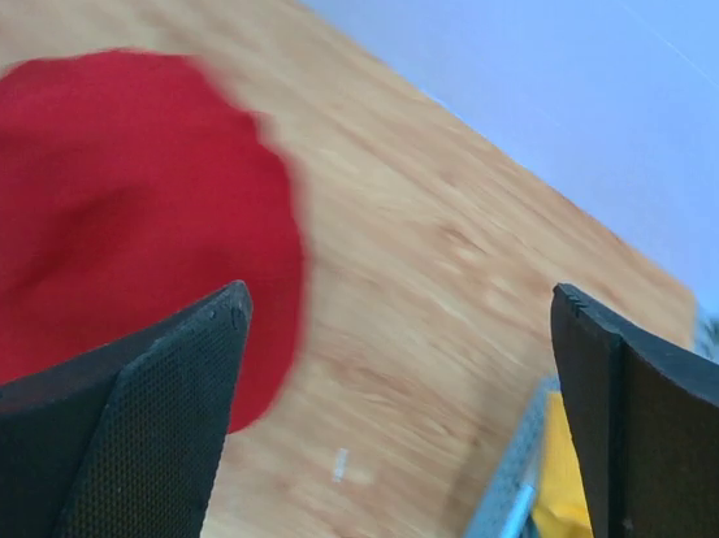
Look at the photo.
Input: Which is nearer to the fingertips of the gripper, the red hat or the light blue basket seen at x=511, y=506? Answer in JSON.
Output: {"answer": "red hat"}
